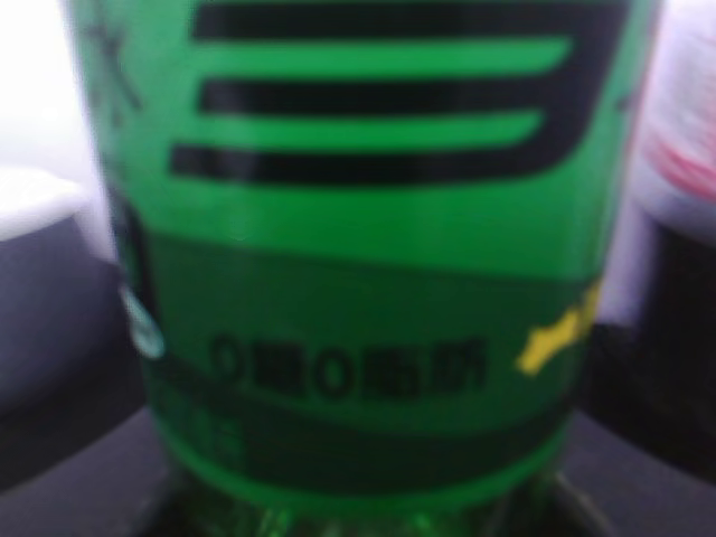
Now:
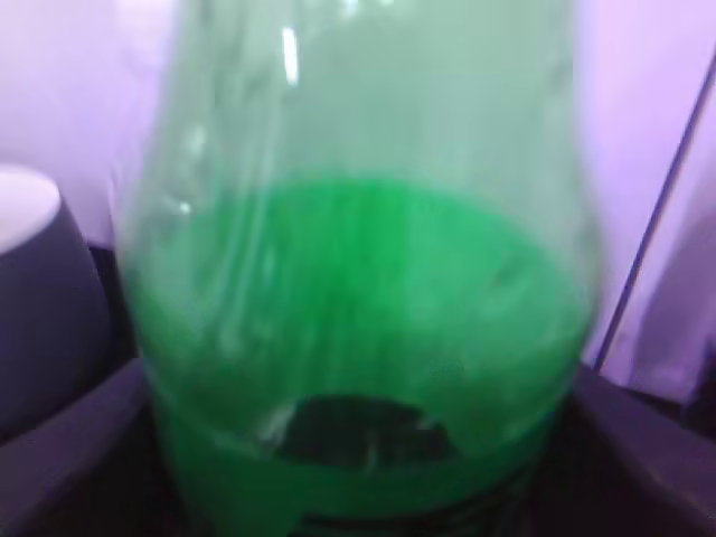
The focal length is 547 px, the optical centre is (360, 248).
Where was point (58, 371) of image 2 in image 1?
[40, 319]
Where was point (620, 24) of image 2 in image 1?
out of view
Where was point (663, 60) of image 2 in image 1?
out of view
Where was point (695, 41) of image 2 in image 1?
out of view
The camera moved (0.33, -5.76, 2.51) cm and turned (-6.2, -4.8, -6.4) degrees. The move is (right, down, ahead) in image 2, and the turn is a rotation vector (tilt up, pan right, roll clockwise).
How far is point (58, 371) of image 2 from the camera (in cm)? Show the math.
In image 1: (40, 319)
Lens distortion: small
With the camera's turn undone = (40, 319) rotated by (6.2, 4.8, 6.4) degrees = (98, 226)
Shift in y = 226 − 371 = -145 px
Pixels from centre = 226 − 248 = -22 px
Depth = (focal length × move down − pixels from centre × move ahead) / shift = (547 × (-5.76) − (-22) × 2.51) / (-145) = (-3150.72 − (-55.22)) / (-145) = -3095.5 / (-145) = 21.3 cm
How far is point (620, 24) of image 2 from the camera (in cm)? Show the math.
In image 1: out of view, so can't triangulate
Estimated depth ≈ 19.0 cm
